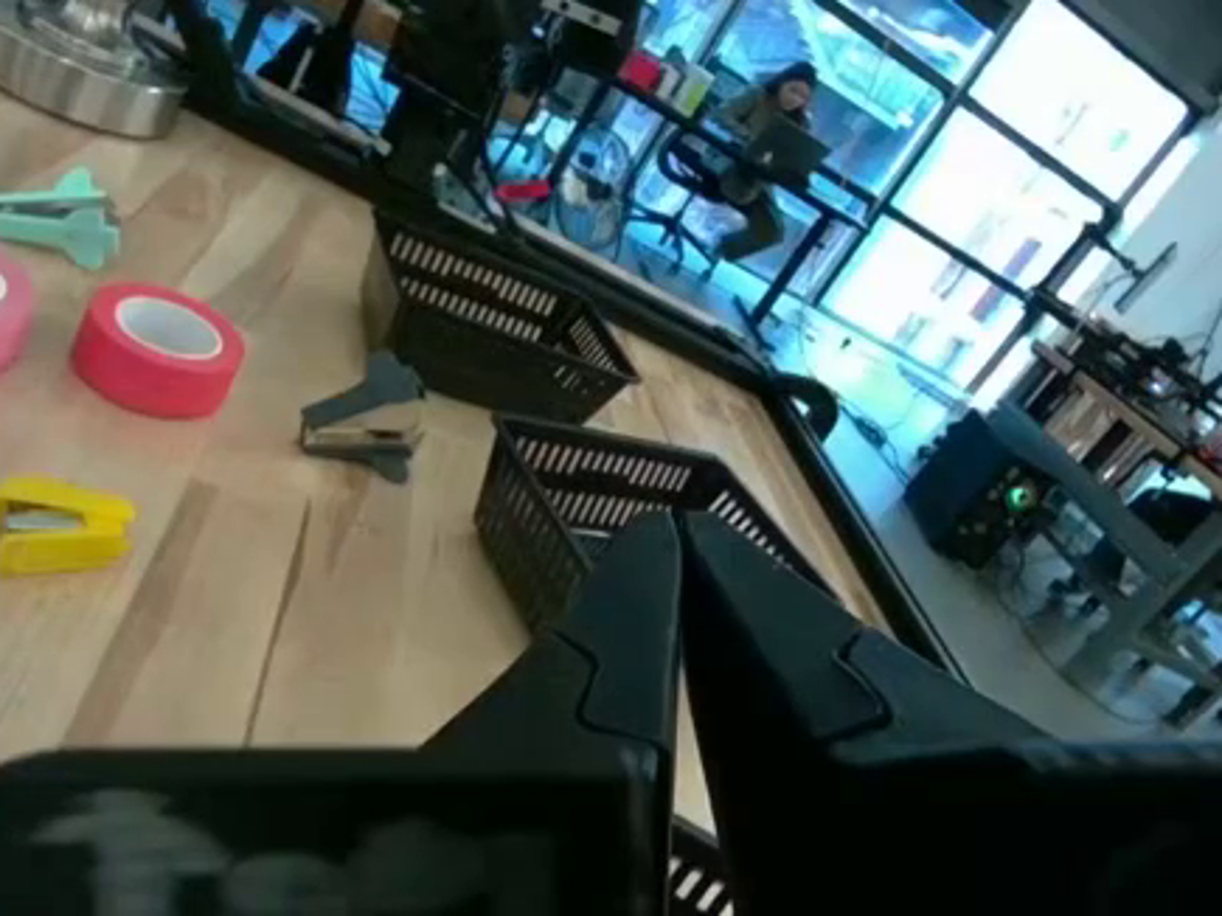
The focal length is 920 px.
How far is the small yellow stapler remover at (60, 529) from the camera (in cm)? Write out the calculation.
Actual size: about 2.7 cm
Endpoints: (60, 481), (60, 571)
Apparent size = 571 - 481 = 90 px
Depth = focal length * actual size / apparent size = 920 * 2.7 / 90 = 27.6 cm
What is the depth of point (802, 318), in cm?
447.4
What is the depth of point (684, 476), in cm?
48.0
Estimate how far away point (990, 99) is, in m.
4.169
